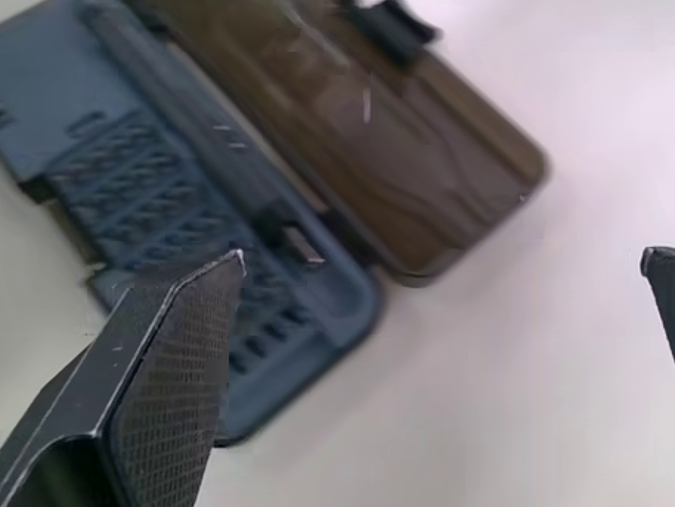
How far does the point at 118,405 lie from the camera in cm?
6.0

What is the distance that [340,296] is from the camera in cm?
21.5

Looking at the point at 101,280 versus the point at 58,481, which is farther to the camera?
the point at 101,280

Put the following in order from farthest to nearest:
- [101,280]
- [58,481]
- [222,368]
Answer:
1. [101,280]
2. [222,368]
3. [58,481]

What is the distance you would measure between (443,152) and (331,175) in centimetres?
4.7

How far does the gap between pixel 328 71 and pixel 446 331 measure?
0.124 metres

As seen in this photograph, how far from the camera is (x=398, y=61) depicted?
0.253 metres

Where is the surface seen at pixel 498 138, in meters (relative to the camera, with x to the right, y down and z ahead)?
(0.068, -0.048, 0.239)

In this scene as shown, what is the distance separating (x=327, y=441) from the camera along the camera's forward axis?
0.663ft

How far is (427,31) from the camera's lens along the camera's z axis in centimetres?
25.3

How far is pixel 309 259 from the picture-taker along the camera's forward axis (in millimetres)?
219

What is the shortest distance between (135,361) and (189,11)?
0.803ft

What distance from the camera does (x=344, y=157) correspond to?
23.8 centimetres

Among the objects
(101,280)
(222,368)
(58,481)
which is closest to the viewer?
(58,481)

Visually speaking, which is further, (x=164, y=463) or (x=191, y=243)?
(x=191, y=243)

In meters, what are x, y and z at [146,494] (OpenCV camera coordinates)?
(-0.020, 0.026, 0.065)

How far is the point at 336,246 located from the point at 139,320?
0.155m

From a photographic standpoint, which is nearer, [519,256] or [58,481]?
[58,481]

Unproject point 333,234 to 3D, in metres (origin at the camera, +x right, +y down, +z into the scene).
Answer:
(-0.001, -0.008, 0.229)

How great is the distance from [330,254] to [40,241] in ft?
0.370

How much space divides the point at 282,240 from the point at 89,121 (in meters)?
0.097

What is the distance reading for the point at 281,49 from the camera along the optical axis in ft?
0.851

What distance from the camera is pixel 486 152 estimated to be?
0.238 metres
